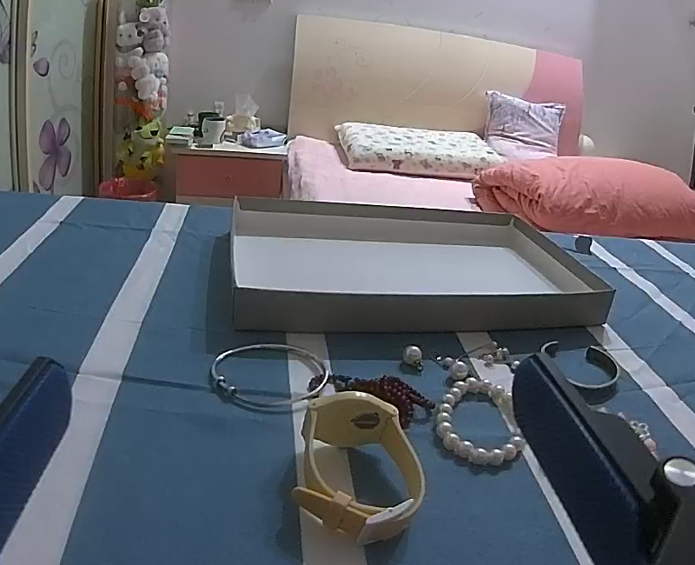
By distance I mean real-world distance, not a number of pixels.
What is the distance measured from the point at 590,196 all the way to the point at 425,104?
3.937 feet

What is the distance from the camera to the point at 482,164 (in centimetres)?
206.6

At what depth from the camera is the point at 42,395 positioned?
92 mm

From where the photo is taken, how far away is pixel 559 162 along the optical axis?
158.0 centimetres

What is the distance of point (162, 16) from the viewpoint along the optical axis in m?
1.94

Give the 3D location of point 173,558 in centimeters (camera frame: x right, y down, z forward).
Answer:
(-7.2, 12.3, 20.2)

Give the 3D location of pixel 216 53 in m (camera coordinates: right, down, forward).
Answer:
(-0.584, -1.030, 2.205)

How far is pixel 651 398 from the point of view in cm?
35.3

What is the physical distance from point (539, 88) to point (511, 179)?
115.1cm

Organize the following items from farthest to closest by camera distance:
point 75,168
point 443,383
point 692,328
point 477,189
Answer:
point 75,168 → point 477,189 → point 692,328 → point 443,383

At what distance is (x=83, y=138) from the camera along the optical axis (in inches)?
81.20

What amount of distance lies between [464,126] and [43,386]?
8.355 feet

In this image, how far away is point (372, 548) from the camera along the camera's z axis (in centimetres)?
22.7

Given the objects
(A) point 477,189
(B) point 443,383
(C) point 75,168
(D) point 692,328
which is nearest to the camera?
(B) point 443,383

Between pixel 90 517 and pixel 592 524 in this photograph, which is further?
pixel 90 517

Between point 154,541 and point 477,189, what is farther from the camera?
point 477,189

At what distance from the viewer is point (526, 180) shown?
4.918ft

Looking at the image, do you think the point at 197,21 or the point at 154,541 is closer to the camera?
the point at 154,541

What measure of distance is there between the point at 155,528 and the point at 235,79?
234.1 cm

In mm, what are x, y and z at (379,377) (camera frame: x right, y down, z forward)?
(22, 63, 352)

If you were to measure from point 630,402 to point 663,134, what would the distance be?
10.118 ft

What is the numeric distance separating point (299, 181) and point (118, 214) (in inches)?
55.11

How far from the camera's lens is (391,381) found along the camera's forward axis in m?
0.33
